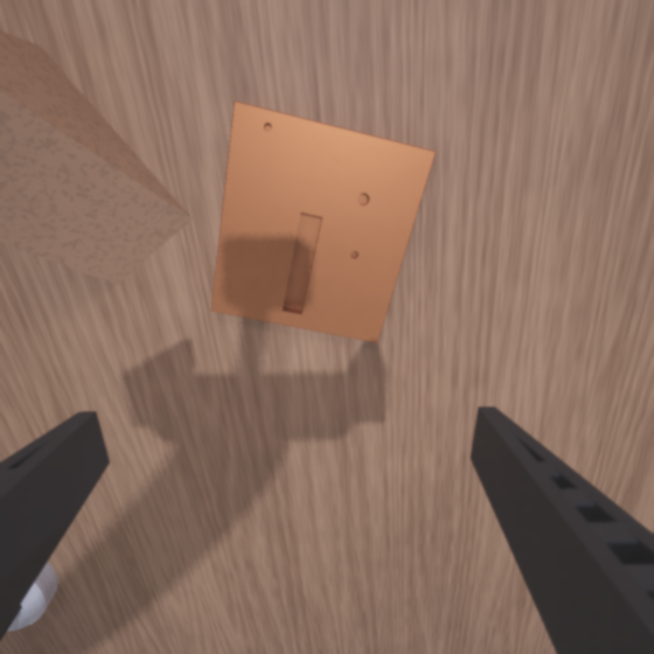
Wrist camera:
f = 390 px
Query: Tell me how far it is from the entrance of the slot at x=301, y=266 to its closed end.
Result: 0.7 cm
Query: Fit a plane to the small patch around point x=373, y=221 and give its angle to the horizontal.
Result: 0 degrees
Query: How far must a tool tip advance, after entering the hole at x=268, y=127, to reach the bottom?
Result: 0.4 cm
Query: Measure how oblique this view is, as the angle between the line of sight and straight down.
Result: 24 degrees
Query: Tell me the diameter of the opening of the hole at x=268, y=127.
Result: 0.4 cm
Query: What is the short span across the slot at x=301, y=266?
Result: 1.2 cm
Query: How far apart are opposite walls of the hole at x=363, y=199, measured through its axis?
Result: 0.6 cm
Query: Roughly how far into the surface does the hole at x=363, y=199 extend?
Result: 0.5 cm
